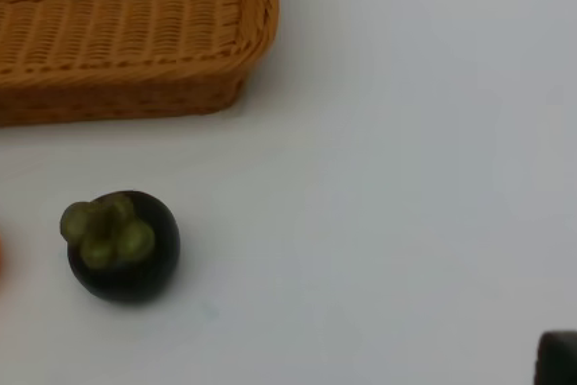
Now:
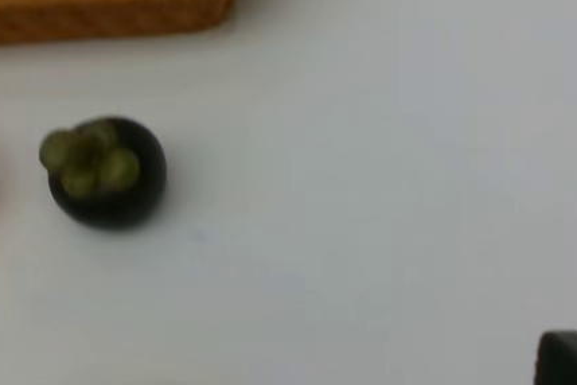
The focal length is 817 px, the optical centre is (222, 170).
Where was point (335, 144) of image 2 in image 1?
[342, 219]
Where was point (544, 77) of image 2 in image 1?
[542, 156]
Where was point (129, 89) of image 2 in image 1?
[145, 165]
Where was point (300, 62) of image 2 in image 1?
[309, 140]
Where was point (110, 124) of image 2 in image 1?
[128, 197]
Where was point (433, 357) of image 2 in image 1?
out of view
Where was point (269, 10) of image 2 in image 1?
[279, 90]
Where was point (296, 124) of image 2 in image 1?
[305, 199]
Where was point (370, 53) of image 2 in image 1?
[375, 132]
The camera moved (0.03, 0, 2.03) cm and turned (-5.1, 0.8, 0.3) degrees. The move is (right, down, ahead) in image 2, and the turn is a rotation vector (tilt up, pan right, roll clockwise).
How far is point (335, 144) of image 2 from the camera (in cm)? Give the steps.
Match in image 1: (342, 219)
Lens distortion: small
With the camera's turn undone = (342, 219) rotated by (5.1, -0.8, -0.3) degrees = (330, 146)
Shift in x = 330 - 335 = -5 px, too small to triangulate
Depth by eye ≈ 45.6 cm
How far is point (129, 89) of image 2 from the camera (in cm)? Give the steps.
Match in image 1: (145, 165)
Lens distortion: small
With the camera's turn undone = (145, 165) rotated by (5.1, -0.8, -0.3) degrees = (133, 92)
Shift in x = 133 - 129 = 4 px, too small to triangulate
Depth by eye ≈ 50.4 cm
